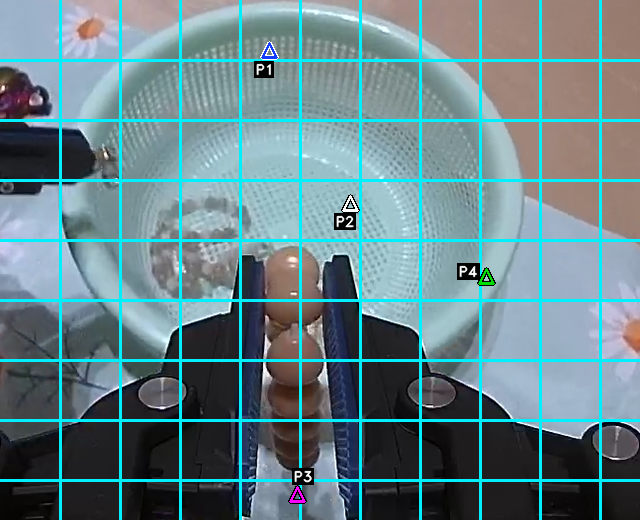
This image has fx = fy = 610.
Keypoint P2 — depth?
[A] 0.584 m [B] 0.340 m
[B]

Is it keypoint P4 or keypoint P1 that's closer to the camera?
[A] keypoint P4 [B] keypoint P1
[A]

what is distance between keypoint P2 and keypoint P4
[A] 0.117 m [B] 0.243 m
[A]

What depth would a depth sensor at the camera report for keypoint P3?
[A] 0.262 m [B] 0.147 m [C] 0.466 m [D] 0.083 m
[A]

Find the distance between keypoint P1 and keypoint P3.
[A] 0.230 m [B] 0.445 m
[A]

